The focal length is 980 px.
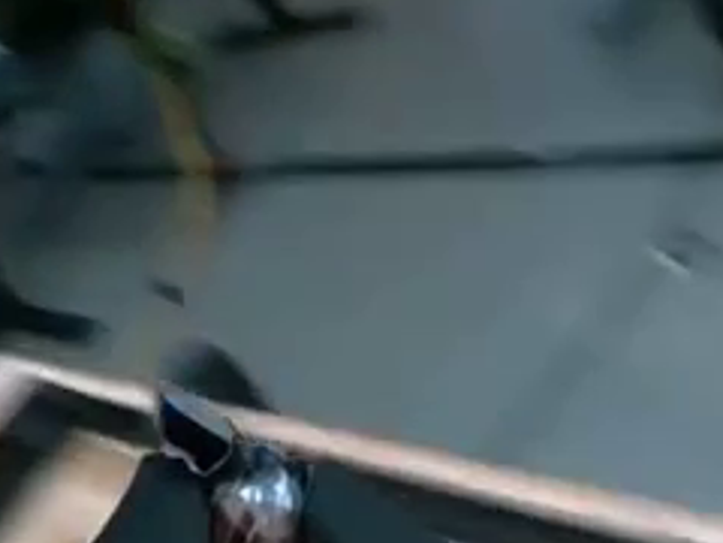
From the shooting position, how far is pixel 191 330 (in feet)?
7.493

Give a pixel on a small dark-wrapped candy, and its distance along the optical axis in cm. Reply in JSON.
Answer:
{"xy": [248, 514], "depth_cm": 8.9}

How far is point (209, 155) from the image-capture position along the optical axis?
2827 millimetres

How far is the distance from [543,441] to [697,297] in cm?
35.5

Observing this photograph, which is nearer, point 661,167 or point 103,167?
point 661,167

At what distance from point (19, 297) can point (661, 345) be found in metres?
1.764

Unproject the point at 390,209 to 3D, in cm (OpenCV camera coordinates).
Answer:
(5.3, -13.8, 228.6)

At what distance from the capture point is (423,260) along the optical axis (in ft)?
6.905

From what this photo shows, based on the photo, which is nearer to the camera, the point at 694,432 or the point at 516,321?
the point at 694,432

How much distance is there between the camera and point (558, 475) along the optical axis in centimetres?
155.8

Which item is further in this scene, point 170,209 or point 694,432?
point 170,209

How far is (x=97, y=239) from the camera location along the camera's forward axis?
9.372ft

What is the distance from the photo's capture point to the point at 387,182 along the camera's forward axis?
2.378 metres

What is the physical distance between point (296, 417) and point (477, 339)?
0.373 meters

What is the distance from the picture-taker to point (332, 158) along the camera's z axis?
101.54 inches

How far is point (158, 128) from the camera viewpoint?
10.625 feet

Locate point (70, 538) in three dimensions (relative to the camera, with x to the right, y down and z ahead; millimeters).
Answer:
(-182, 167, 583)

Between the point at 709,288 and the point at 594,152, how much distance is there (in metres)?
0.494
